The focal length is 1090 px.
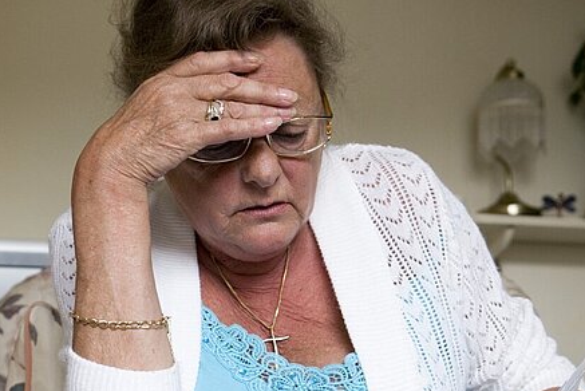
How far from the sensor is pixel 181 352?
1171 mm

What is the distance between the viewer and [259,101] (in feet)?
3.48

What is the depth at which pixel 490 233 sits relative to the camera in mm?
2452

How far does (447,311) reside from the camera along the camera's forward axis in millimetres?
1283

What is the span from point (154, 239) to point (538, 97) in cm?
141

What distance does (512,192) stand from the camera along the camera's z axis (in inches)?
97.5

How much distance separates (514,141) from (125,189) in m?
1.54

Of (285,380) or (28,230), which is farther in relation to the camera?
(28,230)

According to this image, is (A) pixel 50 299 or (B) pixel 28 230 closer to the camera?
(A) pixel 50 299

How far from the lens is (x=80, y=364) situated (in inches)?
41.4

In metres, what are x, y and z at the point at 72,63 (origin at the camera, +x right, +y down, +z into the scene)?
(-0.48, -0.29, 2.43)

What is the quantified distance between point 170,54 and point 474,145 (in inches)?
62.4

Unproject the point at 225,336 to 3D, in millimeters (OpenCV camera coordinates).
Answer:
(-74, 156, 1204)

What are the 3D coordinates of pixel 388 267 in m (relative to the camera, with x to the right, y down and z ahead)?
(0.11, 0.08, 1.28)

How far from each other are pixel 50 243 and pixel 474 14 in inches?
62.8

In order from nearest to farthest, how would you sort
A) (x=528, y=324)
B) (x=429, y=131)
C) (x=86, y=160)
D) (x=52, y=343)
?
(x=86, y=160) < (x=528, y=324) < (x=52, y=343) < (x=429, y=131)

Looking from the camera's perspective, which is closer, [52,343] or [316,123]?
[316,123]

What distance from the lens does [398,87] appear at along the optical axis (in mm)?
2610

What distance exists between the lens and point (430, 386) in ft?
4.01

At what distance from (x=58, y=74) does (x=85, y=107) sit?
0.09 meters

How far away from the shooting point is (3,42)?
2404 mm

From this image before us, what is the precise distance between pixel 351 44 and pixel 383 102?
0.17m

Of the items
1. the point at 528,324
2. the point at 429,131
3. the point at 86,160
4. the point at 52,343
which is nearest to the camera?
the point at 86,160
